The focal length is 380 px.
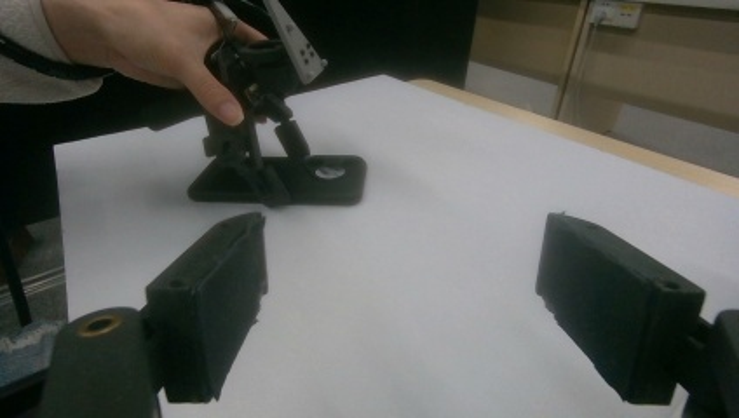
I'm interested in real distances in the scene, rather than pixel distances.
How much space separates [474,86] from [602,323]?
215.7cm

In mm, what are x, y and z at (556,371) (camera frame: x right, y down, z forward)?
(102, 88, 205)

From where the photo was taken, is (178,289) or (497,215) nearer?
(178,289)

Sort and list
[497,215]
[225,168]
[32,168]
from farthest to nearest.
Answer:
[32,168] > [225,168] > [497,215]

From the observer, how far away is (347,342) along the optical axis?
22.3 centimetres

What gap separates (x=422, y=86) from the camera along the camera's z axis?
67.8 centimetres

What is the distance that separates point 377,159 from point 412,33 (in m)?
1.163

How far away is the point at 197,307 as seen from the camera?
0.063 metres

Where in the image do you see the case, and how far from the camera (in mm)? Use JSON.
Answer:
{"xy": [326, 185], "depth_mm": 351}

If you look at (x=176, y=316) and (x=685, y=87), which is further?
(x=685, y=87)

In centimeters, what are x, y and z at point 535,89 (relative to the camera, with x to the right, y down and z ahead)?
(79.5, -57.8, 179.2)

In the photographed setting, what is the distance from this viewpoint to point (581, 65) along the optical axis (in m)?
1.563

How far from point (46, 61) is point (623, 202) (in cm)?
47.3

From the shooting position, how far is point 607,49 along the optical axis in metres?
1.463

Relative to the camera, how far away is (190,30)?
0.895 feet

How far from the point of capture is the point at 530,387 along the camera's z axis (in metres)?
0.198

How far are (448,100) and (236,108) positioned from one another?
36.8cm

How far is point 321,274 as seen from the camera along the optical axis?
0.883ft
